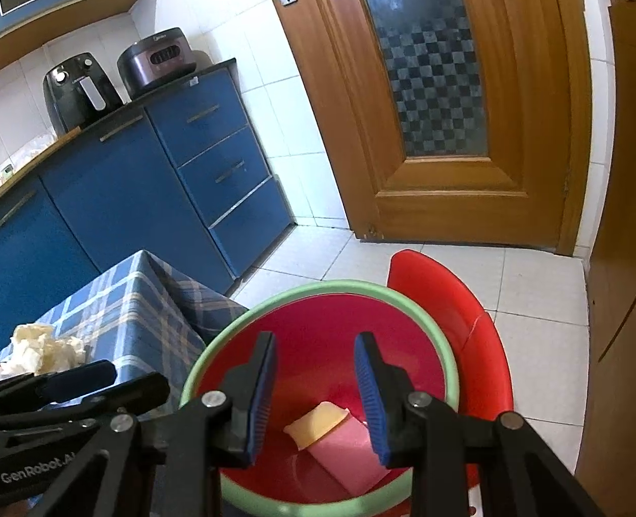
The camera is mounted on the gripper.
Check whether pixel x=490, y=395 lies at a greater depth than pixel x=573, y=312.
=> nope
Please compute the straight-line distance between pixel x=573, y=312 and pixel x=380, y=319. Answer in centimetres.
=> 73.6
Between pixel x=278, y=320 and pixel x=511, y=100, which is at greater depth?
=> pixel x=511, y=100
